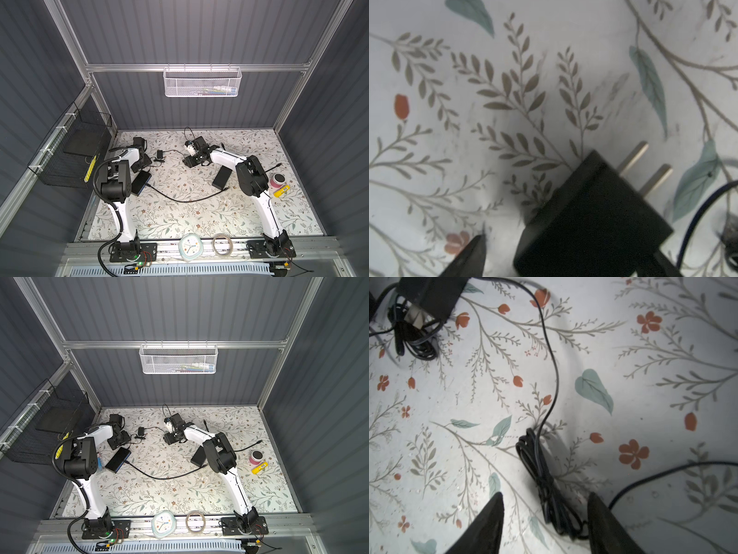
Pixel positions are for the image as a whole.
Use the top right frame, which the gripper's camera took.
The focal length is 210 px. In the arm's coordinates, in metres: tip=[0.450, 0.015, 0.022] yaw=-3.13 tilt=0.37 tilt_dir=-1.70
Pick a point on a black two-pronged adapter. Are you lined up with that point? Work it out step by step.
Black two-pronged adapter: at (589, 226)
Spot straight below the gripper: (557, 248)
Gap right in the picture ≈ 0.010 m
Gap up in the picture ≈ 0.021 m
Picture right, in the arm's axes = (cos(yaw), sin(yaw)) = (cos(-3.13), sin(-3.13)) = (-1.000, -0.012)
Picture up, in the arm's axes = (-sin(yaw), cos(yaw)) = (0.012, -1.000)
Move = gap right × picture right + gap up × picture up = 0.010 × (-1.000, -0.012) + 0.021 × (0.012, -1.000) = (-0.010, -0.021) m
Target = tip + move = (0.450, 0.015) + (-0.010, -0.021) = (0.440, -0.006) m
Distance to move = √((-0.010)² + (-0.021)²) = 0.023 m
Lined up (within 0.02 m)? 0.023 ≥ 0.02, so no
